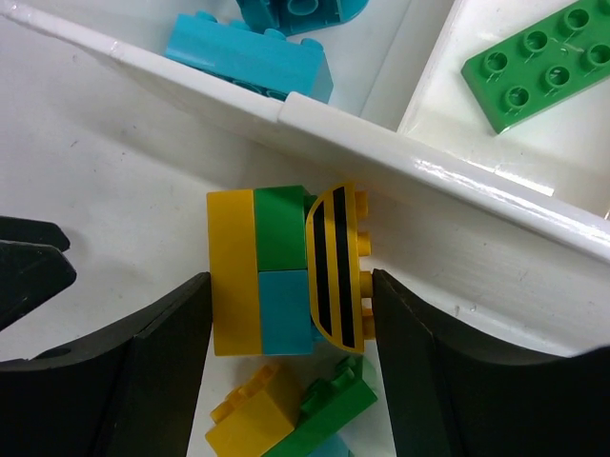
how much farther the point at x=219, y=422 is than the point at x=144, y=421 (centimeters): 6
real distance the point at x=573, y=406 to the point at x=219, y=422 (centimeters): 13
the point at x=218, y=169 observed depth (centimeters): 18
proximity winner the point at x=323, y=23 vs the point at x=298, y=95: point at x=298, y=95
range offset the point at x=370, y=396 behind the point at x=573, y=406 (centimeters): 10
